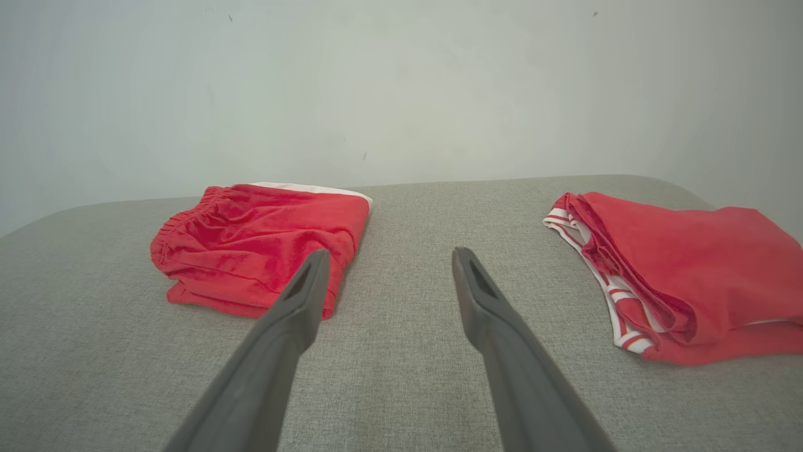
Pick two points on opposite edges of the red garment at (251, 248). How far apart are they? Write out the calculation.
Real size: about 16.8 cm
Opposite edges: (153, 240), (351, 258)
Apparent size = sqrt((351 - 153)^2 + (258 - 240)^2) = 199 px
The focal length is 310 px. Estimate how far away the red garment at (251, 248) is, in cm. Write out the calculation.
Distance from the camera = focal length * real size / apparent size = 310 * 16.8 / 199 = 26.2 cm
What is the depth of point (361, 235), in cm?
30.6
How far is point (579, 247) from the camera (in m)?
0.278
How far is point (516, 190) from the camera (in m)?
0.408
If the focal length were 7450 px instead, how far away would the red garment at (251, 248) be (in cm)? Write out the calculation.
Distance from the camera = focal length * real size / apparent size = 7450 * 16.8 / 199 = 628.9 cm
